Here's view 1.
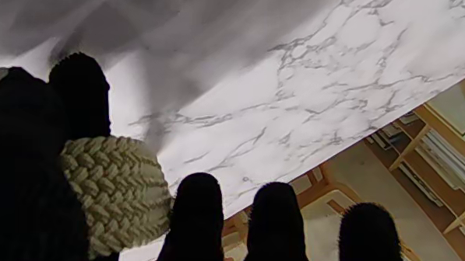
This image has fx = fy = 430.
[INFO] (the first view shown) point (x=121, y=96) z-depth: 16.0 centimetres.
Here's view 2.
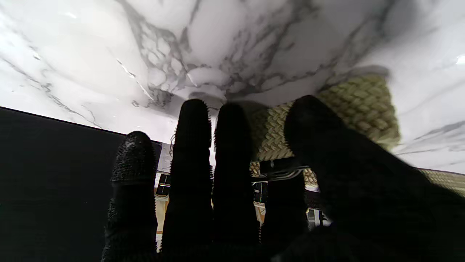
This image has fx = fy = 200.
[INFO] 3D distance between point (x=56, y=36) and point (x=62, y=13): 1.5 centimetres.
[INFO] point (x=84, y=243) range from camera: 14.2 centimetres.
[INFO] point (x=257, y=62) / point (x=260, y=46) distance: 0.9 centimetres.
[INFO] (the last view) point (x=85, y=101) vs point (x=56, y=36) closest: Point (x=56, y=36).
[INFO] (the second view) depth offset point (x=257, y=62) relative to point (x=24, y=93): -3.7 centimetres.
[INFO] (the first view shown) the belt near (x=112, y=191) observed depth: 10.6 centimetres.
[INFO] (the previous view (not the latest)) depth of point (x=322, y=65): 22.9 centimetres.
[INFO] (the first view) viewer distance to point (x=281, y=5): 15.9 centimetres.
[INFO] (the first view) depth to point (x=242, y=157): 30.5 centimetres.
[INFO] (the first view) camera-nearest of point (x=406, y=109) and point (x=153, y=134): Point (x=153, y=134).
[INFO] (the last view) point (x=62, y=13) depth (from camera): 7.2 centimetres.
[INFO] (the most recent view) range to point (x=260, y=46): 8.1 centimetres.
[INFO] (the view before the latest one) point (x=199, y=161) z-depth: 26.8 centimetres.
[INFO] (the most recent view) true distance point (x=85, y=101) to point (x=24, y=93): 3.8 centimetres.
